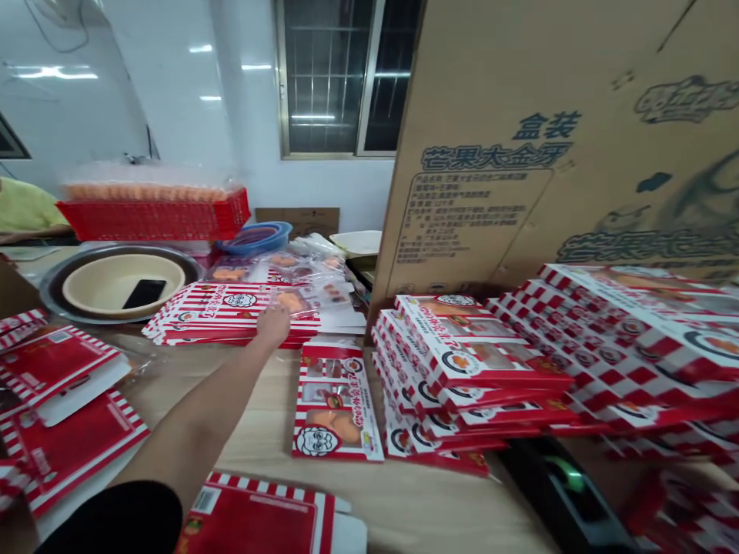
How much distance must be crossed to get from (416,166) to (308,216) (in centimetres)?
178.5

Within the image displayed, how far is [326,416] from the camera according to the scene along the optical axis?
38.9 cm

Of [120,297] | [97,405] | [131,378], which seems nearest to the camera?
[97,405]

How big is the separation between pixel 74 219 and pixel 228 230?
0.418 metres

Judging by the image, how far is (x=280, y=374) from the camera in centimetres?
46.4

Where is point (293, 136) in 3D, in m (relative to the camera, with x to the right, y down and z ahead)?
(-0.560, -1.396, 1.719)

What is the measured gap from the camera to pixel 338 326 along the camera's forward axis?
576mm

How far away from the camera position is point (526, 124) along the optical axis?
0.323 meters

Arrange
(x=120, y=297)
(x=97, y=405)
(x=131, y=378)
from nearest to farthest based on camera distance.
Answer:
1. (x=97, y=405)
2. (x=131, y=378)
3. (x=120, y=297)

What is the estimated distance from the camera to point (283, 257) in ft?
2.526

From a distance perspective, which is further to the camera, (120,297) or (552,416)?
(120,297)

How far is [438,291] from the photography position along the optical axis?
19.40 inches

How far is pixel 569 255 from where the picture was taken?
50.2 cm

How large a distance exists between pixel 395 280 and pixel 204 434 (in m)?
0.371

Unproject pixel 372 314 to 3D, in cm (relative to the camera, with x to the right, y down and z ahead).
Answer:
(0.3, 10.0, 50.2)

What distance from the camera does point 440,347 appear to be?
1.089 feet

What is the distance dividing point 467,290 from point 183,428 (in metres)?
0.488

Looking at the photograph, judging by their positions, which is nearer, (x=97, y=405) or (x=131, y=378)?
(x=97, y=405)

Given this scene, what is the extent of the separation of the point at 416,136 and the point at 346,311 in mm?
475

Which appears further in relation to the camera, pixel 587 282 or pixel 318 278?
pixel 318 278

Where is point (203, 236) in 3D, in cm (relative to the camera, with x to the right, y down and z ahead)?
(-49.2, -16.1, 63.2)

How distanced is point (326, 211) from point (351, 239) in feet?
3.704

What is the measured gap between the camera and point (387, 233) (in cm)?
38.5
